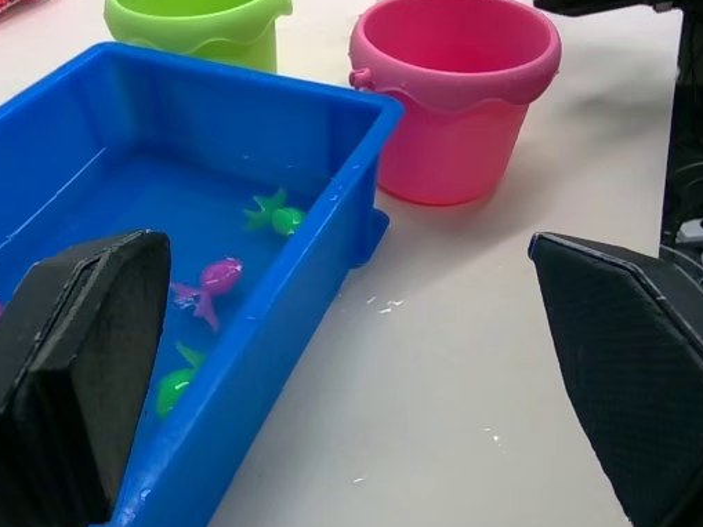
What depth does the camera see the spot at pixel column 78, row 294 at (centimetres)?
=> 6.4 cm.
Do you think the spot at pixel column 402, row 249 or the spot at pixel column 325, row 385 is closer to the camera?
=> The spot at pixel column 325, row 385.
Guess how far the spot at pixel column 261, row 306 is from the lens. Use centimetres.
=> 19.0 cm.
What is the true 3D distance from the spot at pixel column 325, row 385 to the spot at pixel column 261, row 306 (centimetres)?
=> 8.0 cm.
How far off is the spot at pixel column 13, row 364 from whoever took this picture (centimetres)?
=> 5.4 cm.
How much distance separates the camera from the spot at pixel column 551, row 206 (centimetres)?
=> 34.7 cm.
